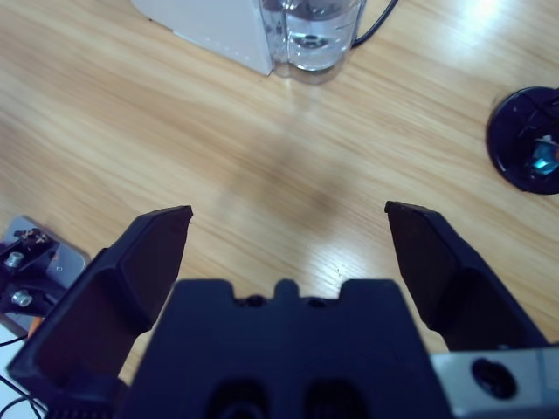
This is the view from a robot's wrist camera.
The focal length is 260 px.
Between the spot at <10, 83> and the spot at <528, 292>, the one lying at greater depth is the spot at <10, 83>.
By my estimate, the black capsule stand seen at <528, 140> is 0.243 m from the camera.
Measured from the camera, the spot at <477, 53> is 0.266 m away.
